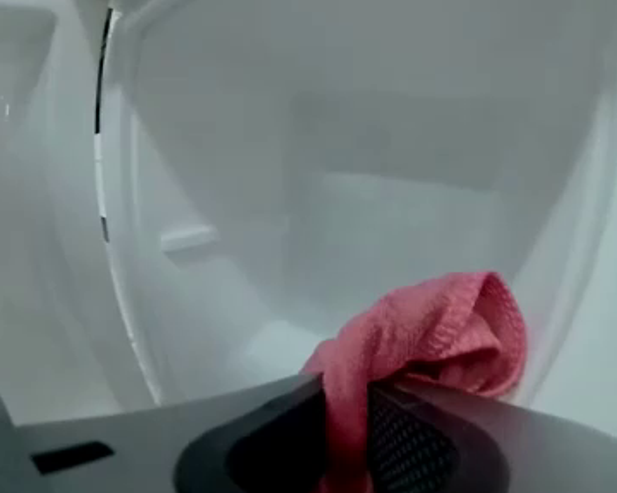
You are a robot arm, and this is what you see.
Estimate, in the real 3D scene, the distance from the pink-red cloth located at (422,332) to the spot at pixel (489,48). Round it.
22 centimeters
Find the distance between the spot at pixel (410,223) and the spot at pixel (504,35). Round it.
18 centimeters
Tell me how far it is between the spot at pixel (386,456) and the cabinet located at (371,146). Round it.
23 centimeters
